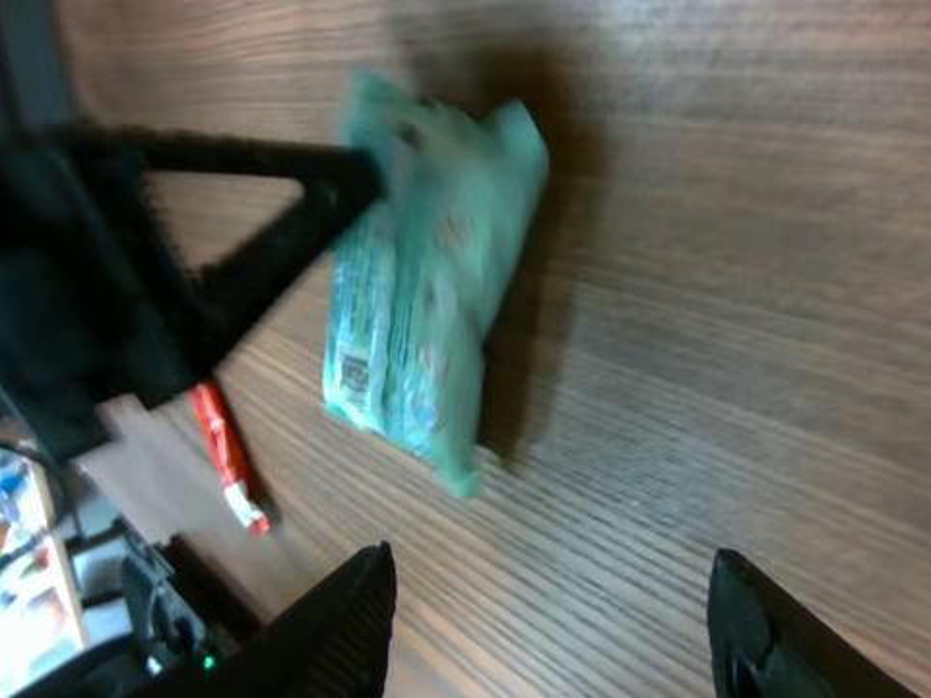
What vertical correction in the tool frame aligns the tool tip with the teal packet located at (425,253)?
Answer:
0.9 in up
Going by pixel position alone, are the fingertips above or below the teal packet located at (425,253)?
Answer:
below
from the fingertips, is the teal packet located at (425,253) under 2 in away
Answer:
no
